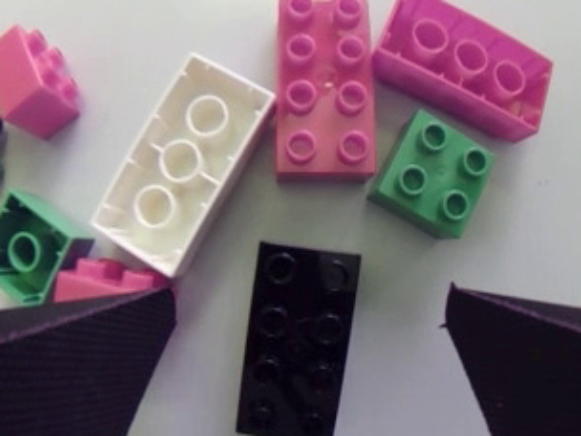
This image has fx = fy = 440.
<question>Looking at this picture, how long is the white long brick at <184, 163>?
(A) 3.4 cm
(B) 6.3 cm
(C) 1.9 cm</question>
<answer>B</answer>
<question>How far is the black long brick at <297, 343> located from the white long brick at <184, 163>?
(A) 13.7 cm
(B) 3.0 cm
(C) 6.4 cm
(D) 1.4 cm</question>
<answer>C</answer>
